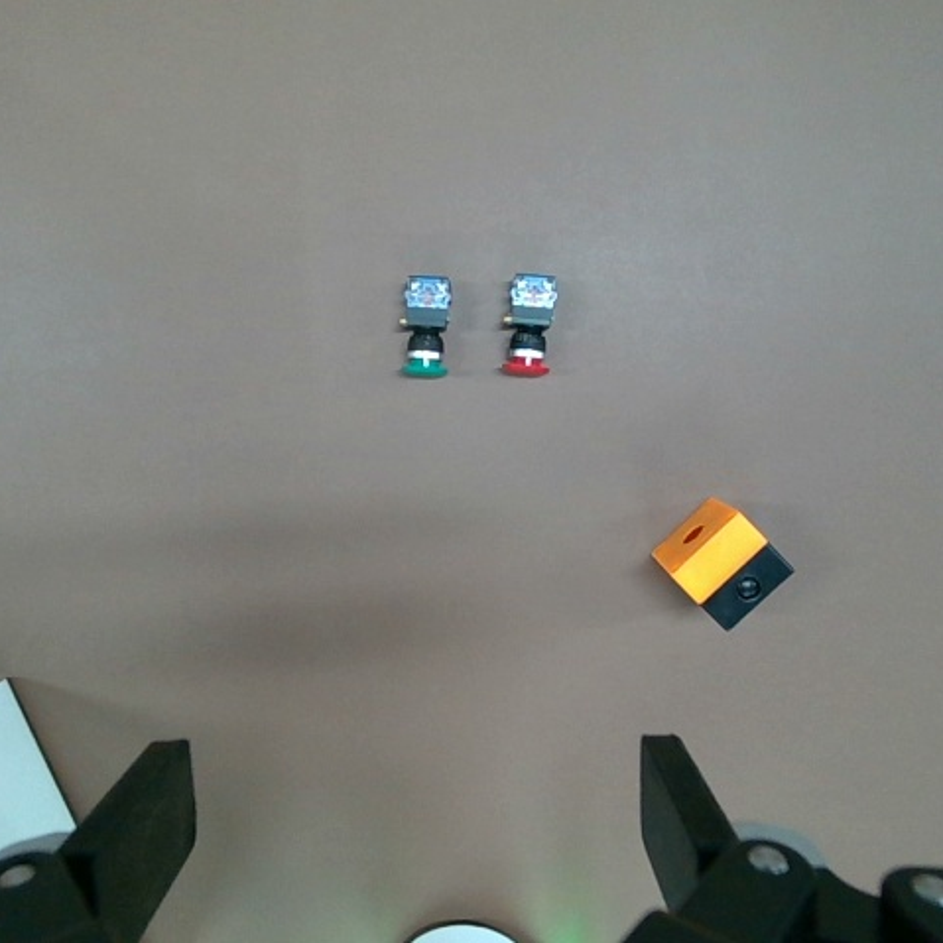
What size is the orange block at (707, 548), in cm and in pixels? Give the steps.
Real span ≈ 7.0 cm
Endpoints: (676, 579), (743, 515)
Span in the image = sqrt((743 - 676)^2 + (579 - 515)^2) = 93 px
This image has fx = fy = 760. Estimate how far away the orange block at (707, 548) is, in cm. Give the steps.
Distance = focal length * real span / span in the image = 760 * 7.0 / 93 = 57.2 cm
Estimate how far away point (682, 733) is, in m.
0.68
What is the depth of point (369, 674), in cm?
68.1
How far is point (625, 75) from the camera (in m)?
0.61
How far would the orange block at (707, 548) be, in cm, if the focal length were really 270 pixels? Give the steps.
Distance = focal length * real span / span in the image = 270 * 7.0 / 93 = 20.3 cm
